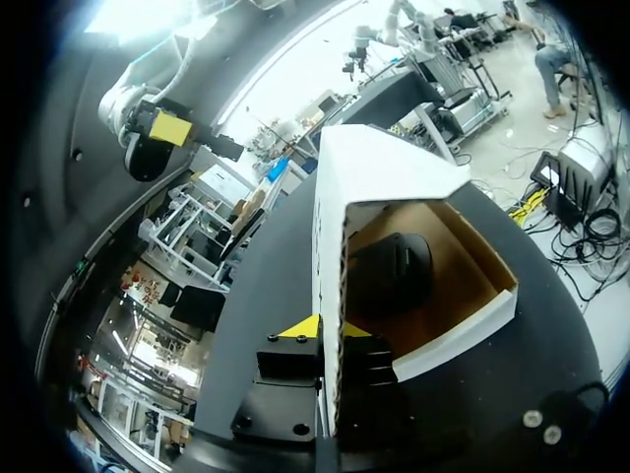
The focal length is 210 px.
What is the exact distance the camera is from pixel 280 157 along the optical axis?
13.953 ft

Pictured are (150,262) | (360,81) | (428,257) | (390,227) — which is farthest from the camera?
(360,81)

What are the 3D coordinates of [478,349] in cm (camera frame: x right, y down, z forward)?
(10.1, 6.9, 9.4)

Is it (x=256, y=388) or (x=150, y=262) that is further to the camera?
(x=150, y=262)

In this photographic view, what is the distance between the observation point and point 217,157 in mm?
3833

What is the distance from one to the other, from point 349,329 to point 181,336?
16.076 feet

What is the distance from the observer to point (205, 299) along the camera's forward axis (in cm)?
166.8

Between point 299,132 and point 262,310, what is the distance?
4.609 m

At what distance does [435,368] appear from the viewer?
4.30 inches

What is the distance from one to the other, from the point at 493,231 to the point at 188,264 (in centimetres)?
305.7

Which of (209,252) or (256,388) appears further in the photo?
(209,252)

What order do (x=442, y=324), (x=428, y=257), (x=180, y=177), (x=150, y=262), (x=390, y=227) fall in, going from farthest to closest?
(x=180, y=177) → (x=150, y=262) → (x=390, y=227) → (x=428, y=257) → (x=442, y=324)

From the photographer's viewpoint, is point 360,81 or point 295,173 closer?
point 295,173

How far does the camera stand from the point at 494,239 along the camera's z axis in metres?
0.125

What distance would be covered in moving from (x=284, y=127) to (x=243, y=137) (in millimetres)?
1036

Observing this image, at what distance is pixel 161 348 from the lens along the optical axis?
3.342 m

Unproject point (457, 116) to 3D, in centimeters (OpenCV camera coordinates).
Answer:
(97.7, -93.0, 107.8)

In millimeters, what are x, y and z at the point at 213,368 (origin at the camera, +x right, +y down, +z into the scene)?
(-286, 321, 408)

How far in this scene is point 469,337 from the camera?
0.093 meters

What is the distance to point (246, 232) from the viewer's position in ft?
5.034

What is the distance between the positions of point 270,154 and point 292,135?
2.258 feet

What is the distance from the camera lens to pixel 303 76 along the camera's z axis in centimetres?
331.4

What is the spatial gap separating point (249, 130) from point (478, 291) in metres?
5.132
